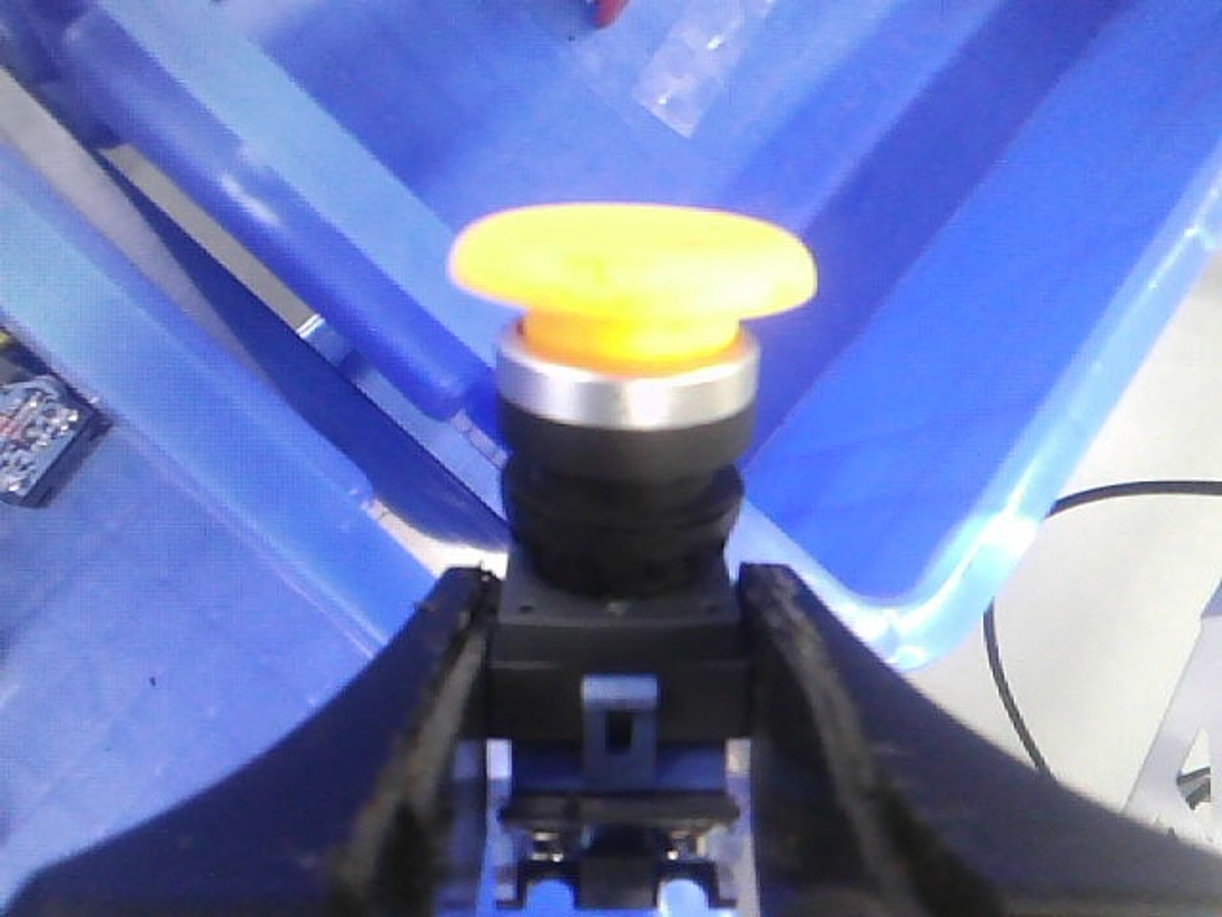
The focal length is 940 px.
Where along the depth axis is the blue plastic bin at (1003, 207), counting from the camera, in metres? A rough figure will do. 0.37 metres
